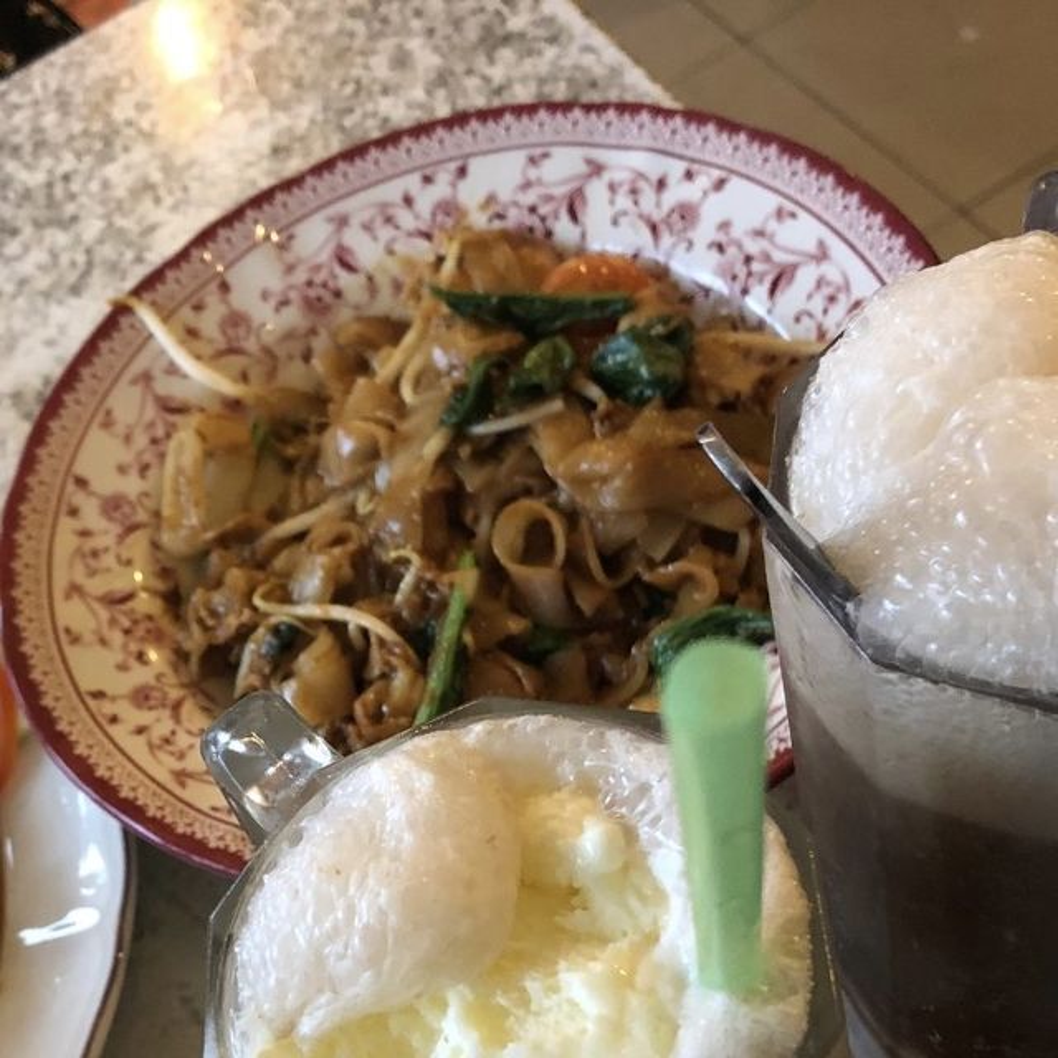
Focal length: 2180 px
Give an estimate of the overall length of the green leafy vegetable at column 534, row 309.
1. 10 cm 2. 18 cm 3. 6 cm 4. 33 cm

3

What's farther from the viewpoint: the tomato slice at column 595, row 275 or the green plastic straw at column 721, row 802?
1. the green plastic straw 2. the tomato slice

2

